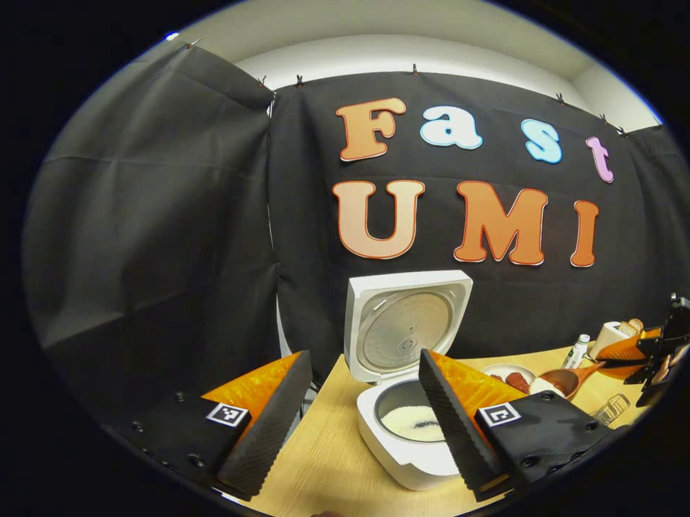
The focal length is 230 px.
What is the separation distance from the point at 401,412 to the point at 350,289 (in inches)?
13.32

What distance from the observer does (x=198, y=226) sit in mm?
563

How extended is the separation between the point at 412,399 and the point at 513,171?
0.86 meters

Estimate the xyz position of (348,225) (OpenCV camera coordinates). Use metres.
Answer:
(0.013, -0.134, 0.820)

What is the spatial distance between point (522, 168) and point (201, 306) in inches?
46.50

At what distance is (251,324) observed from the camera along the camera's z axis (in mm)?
767

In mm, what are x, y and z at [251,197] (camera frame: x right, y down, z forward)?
(-350, -258, 781)

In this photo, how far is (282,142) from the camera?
2.672 ft

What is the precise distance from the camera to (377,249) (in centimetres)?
80.0

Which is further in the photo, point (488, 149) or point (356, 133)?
point (356, 133)

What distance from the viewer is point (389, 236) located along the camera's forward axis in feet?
2.56

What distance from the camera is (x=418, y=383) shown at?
38.3cm

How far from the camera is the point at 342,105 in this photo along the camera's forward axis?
2.428 feet

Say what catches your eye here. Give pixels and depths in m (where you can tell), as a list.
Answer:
- pale wooden table (328, 467)
- white rice cooker (407, 402): 0.385 m

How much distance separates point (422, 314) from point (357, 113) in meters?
0.84

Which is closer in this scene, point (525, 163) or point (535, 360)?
point (535, 360)

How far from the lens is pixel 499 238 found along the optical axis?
2.139 feet

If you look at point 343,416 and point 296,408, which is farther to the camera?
point 343,416
